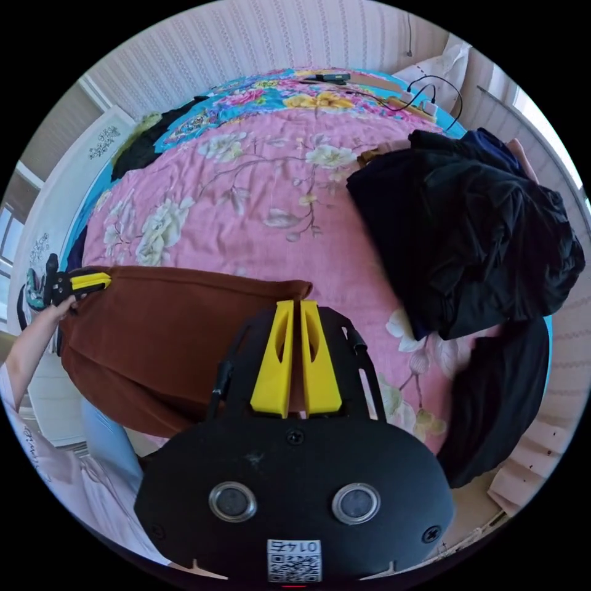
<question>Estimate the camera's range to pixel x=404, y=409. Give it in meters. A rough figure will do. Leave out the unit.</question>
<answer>0.16</answer>
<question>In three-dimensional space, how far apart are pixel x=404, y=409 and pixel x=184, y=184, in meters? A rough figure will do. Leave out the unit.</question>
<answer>0.52</answer>
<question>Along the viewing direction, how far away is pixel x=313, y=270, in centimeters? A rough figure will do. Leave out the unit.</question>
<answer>20</answer>
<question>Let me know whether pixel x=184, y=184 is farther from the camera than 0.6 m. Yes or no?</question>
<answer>No</answer>
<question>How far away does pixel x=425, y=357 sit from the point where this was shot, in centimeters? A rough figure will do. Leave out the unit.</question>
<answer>17</answer>
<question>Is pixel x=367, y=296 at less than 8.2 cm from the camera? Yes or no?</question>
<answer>No</answer>
